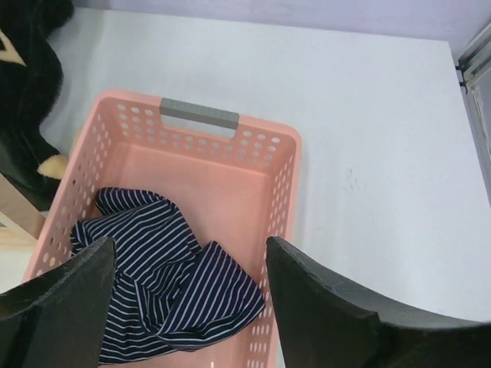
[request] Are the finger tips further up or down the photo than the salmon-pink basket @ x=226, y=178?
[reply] Down
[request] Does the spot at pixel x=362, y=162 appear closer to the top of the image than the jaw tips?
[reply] Yes
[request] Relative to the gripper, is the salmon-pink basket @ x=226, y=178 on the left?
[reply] No
